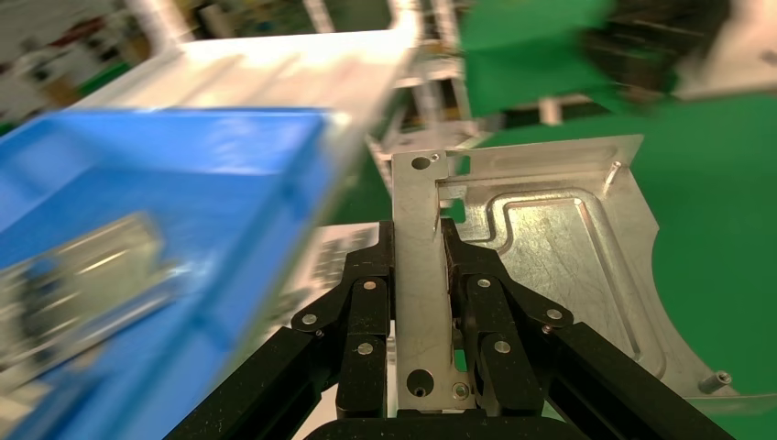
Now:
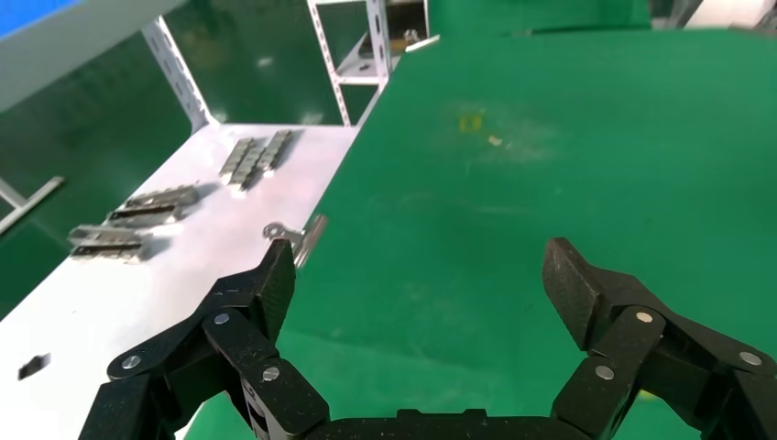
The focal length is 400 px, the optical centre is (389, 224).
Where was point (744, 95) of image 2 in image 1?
out of view
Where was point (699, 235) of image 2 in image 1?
out of view
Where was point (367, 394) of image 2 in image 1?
out of view
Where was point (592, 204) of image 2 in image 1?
[684, 290]
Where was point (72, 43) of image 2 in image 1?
[299, 267]
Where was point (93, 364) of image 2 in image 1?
out of view
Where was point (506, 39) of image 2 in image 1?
[560, 124]
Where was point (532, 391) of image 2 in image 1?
out of view
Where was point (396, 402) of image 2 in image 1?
out of view
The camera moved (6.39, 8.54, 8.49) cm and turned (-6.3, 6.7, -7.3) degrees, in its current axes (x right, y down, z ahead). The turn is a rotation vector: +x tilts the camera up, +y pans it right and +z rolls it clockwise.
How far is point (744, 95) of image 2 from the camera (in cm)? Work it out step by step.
Match in image 1: out of view, so can't triangulate
Estimated depth ≈ 51.5 cm
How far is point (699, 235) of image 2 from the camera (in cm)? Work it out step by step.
Match in image 1: out of view, so can't triangulate
Estimated depth ≈ 38.2 cm
